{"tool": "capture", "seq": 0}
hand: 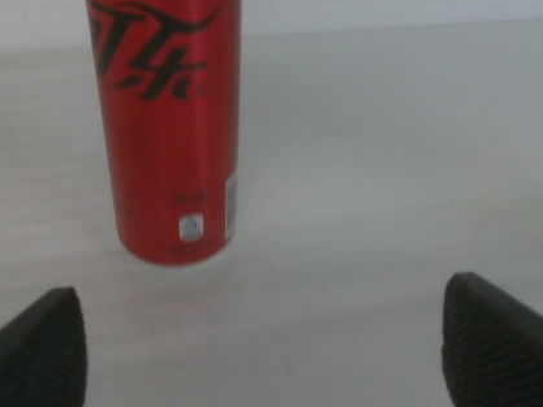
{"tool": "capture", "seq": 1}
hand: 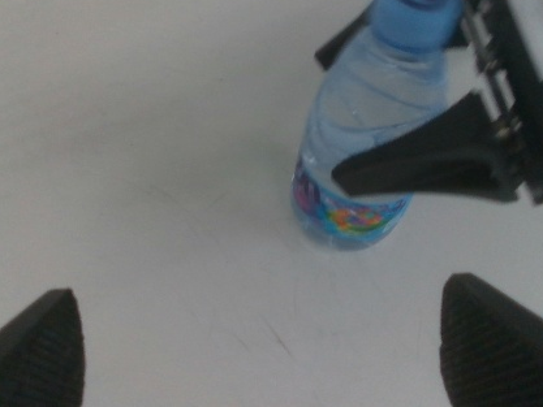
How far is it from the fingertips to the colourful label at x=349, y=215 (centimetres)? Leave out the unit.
17.2
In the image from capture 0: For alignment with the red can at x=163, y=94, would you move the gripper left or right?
left
